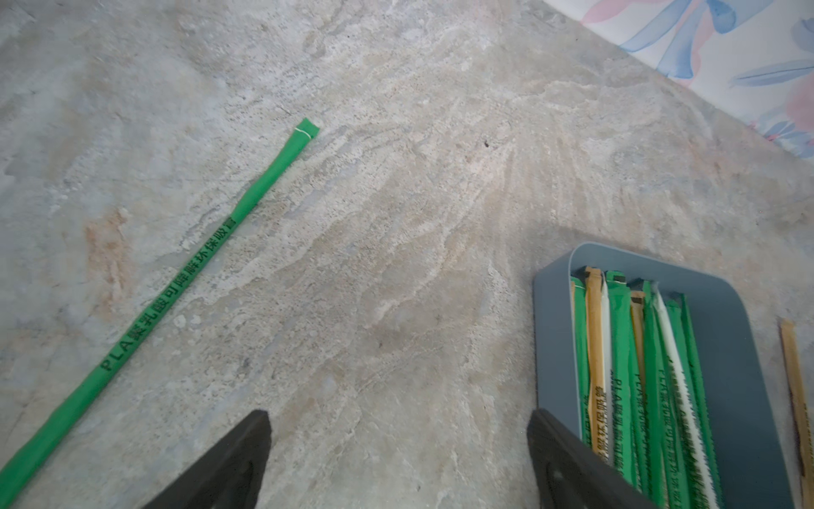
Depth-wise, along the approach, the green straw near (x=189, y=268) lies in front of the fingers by 7.4 centimetres.
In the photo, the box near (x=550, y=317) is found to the right of the gripper.
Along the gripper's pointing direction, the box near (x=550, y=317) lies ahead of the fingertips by 9.6 centimetres.
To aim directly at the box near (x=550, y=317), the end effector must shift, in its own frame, down.
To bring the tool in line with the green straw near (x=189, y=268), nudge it left.
